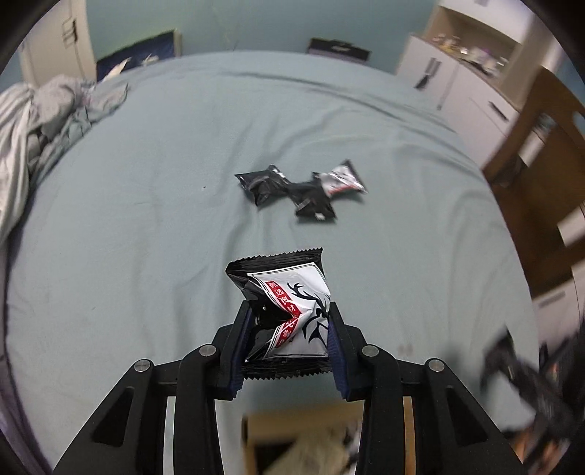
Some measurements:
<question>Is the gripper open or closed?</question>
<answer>Partly open, around a packet</answer>
<question>Please report the distance between the lens and the blue-green bedsheet @ (x=146, y=219). A rough figure will do. Answer in a sentence.</question>
<answer>Relative to the camera, the blue-green bedsheet @ (x=146, y=219) sits at a depth of 26 centimeters.</answer>
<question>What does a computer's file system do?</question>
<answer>Organizes stored files</answer>
<question>Give the 3D distance separating the black-and-white snack packet @ (x=289, y=311) and the blue-green bedsheet @ (x=146, y=219). A rough figure will do. Answer in a sentence.</question>
<answer>The segment joining the black-and-white snack packet @ (x=289, y=311) and the blue-green bedsheet @ (x=146, y=219) has a length of 25 centimeters.</answer>
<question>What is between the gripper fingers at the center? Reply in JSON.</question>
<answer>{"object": "black and white packet with red markings"}</answer>
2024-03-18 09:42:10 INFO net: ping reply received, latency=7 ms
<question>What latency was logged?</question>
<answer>The logged latency was 7 ms.</answer>
<question>Tell me the distance from the camera to the black-and-white snack packet @ (x=289, y=311). A rough figure will do. Answer in a sentence.</question>
<answer>Looking through the camera, the black-and-white snack packet @ (x=289, y=311) is about 10 centimeters away.</answer>
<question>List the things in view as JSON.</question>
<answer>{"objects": ["black gripper fingers", "black and white packet", "small dark wrappers", "pale blue-green sheet", "open box", "white drawers", "brown wooden furniture", "crumpled cloth"]}</answer>
